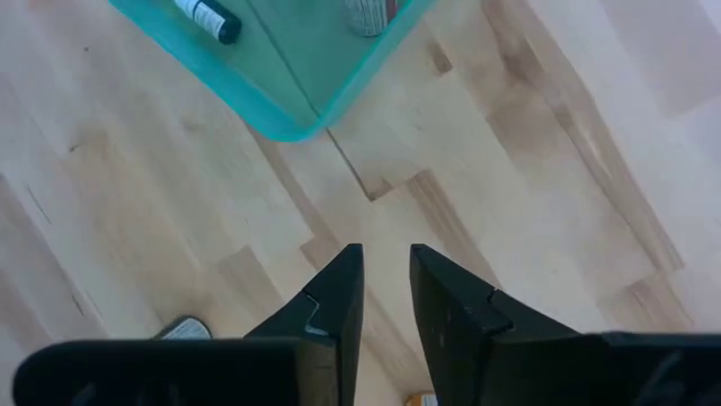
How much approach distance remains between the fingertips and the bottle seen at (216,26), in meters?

approx. 0.147m

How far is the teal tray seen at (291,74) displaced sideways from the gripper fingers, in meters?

left 0.054m

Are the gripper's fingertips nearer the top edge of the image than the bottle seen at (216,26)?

no

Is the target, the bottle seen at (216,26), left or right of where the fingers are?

left

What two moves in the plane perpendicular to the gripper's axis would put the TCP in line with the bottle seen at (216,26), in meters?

left 0.097m / up 0.077m

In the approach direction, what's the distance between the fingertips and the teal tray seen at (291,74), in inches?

approx. 6.0in

